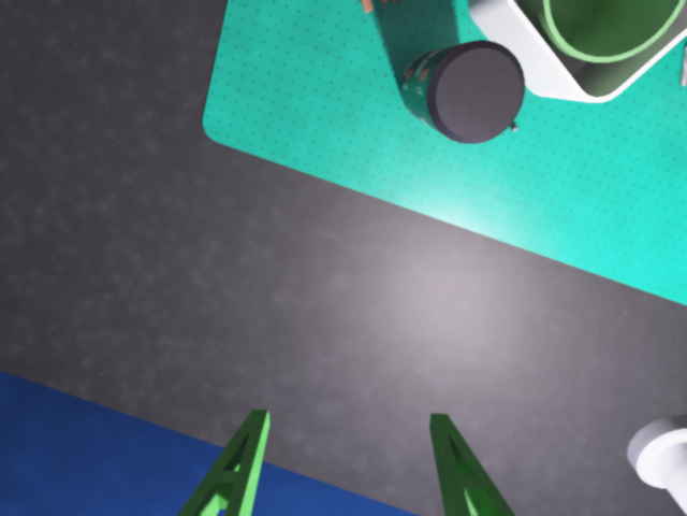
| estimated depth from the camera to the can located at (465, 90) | 23 centimetres. |
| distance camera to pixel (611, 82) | 29 centimetres. |
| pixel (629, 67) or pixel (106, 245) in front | Pixel (629, 67). |
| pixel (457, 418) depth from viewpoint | 49 centimetres. |
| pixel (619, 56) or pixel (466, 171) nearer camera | Pixel (619, 56). |
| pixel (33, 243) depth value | 41 centimetres. |
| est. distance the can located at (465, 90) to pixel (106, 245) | 35 centimetres. |
